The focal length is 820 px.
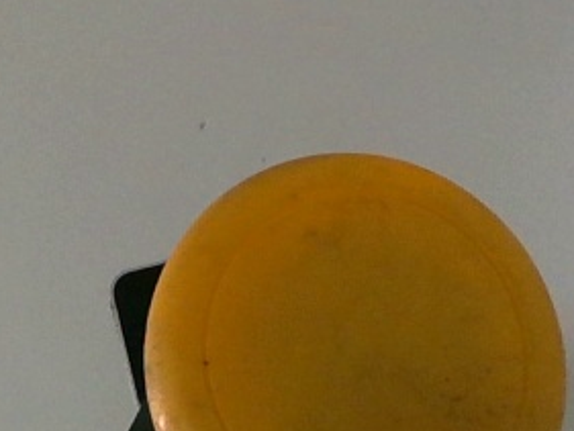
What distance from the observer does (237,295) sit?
2.68 inches

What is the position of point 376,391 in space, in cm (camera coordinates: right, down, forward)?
(0.7, 1.4, 6.7)

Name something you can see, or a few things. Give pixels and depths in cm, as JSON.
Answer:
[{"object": "round yellow cap", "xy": [356, 368], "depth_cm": 6.7}]

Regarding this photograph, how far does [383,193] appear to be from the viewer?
0.235 feet

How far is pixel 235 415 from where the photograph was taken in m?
0.066

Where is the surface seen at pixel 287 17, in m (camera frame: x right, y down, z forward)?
(-0.001, -0.190, 0.773)

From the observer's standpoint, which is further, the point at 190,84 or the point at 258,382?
the point at 190,84

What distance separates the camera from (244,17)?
0.771 m

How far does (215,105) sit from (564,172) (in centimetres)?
33.5

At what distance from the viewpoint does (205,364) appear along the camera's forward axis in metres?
0.067

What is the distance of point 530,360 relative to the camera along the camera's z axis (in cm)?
7.0

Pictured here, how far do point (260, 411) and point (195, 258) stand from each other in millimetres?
14

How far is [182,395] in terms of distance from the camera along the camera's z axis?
67 millimetres

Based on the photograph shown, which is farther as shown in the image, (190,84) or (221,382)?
(190,84)

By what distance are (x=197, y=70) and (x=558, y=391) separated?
28.46 inches

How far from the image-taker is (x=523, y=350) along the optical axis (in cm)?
7.0
